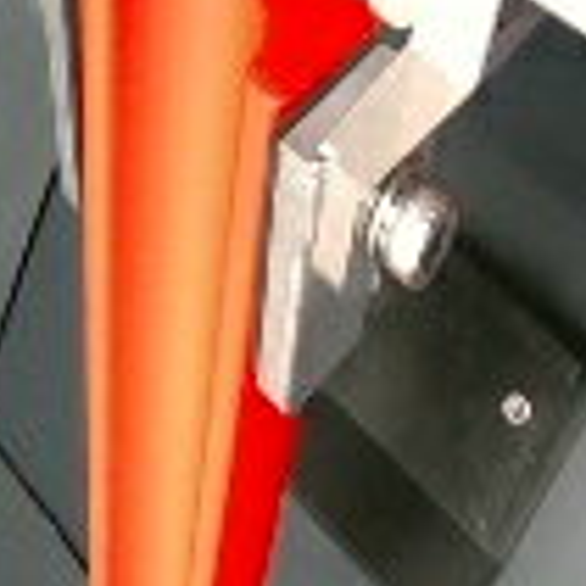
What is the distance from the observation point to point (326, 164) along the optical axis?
0.107m

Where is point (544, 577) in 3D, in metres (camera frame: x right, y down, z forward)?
(0.103, 0.089, 0.371)

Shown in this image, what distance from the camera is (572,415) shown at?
36.0 centimetres

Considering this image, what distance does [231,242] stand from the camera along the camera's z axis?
0.125 metres

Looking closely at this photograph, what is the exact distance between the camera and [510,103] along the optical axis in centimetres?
38.4

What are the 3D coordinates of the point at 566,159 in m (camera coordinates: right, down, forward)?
(0.108, -0.039, 0.374)

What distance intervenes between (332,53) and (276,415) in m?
0.057

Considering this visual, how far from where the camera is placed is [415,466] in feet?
1.278

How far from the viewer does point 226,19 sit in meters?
0.131

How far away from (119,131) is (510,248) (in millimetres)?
267

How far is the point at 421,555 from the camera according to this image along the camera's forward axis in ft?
1.215

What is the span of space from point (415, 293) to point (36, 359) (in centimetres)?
23.8

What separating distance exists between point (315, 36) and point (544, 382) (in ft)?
0.882

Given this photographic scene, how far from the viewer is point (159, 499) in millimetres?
190

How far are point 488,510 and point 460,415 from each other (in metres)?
0.032

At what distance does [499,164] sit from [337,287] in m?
0.282

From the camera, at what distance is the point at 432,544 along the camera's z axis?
37.4 centimetres

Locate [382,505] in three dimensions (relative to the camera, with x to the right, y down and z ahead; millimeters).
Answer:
(38, 69, 382)
